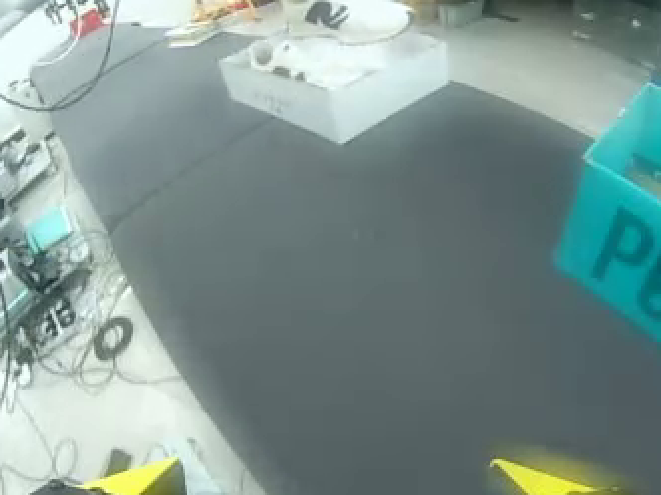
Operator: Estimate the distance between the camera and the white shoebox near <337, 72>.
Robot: 0.744 m
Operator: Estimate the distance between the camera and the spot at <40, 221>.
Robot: 1.994 m
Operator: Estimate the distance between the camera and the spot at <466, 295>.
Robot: 0.444 m
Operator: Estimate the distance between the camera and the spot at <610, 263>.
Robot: 0.372 m
